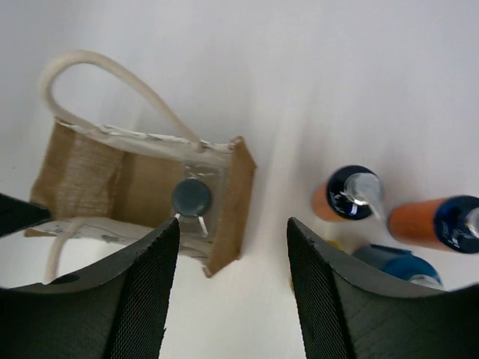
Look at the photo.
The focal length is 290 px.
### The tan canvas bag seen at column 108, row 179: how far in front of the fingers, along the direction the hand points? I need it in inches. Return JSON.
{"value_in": 7.3}

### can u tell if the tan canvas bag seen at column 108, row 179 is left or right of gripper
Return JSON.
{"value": "left"}

